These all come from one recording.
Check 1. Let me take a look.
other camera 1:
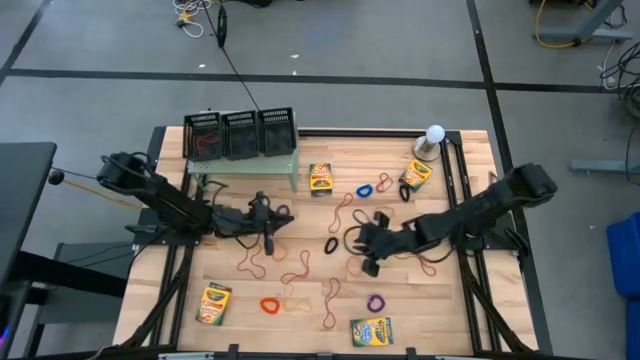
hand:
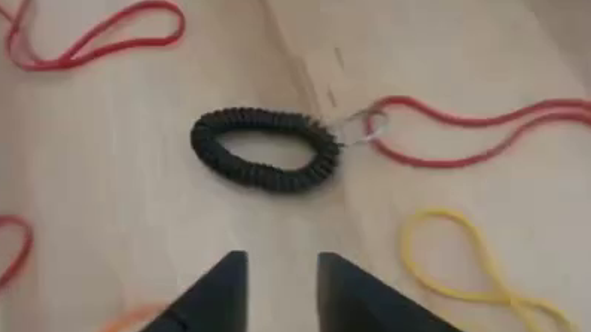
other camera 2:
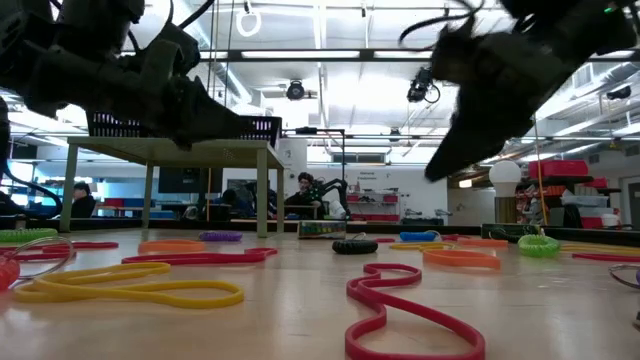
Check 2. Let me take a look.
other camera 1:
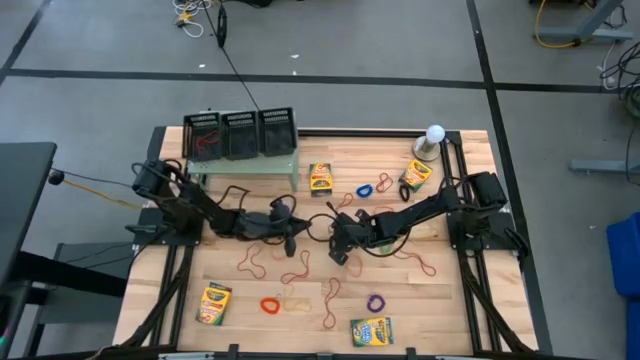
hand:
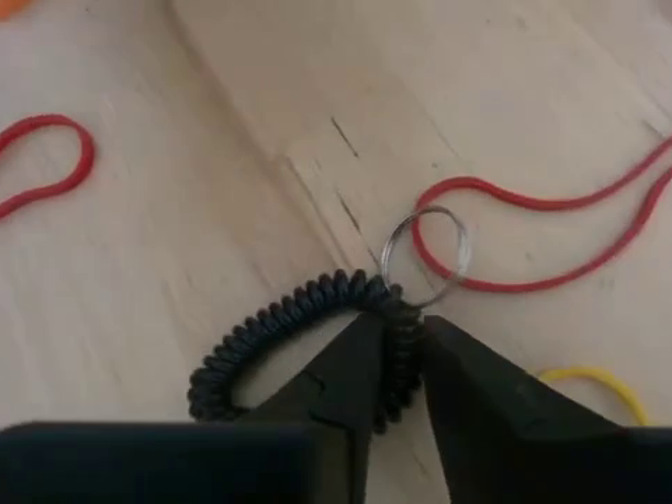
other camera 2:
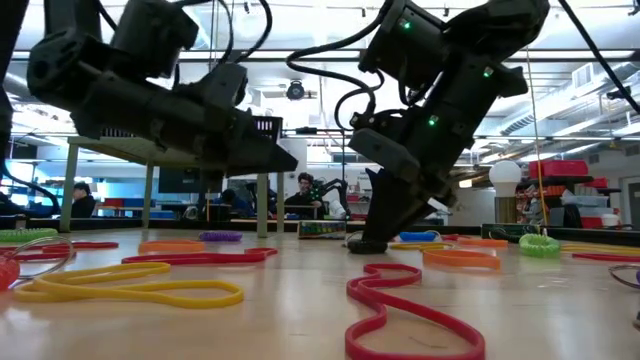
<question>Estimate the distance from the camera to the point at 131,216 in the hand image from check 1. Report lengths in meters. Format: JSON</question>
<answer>{"answer_m": 0.188}</answer>
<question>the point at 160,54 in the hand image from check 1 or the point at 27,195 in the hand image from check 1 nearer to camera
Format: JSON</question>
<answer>{"answer": "point at 27,195 in the hand image from check 1"}</answer>
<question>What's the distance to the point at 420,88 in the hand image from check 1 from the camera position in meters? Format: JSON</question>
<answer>{"answer_m": 0.217}</answer>
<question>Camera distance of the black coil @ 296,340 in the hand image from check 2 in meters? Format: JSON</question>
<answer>{"answer_m": 0.115}</answer>
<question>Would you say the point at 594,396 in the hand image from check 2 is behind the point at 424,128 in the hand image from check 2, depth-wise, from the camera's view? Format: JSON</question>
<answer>{"answer": false}</answer>
